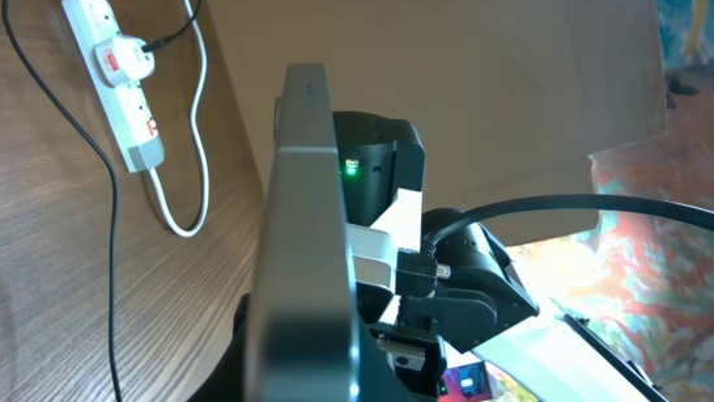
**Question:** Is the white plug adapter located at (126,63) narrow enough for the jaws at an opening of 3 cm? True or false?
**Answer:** False

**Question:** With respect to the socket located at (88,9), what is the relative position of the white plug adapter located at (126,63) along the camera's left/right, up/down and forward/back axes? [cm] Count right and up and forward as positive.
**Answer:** (4.4, -5.9, -0.6)

